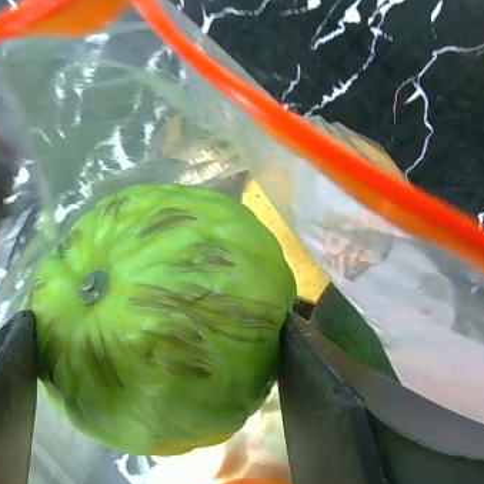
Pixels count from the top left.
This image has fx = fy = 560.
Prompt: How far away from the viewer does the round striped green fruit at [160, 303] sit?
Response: Its depth is about 5.0 in.

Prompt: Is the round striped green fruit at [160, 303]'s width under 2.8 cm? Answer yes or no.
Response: No

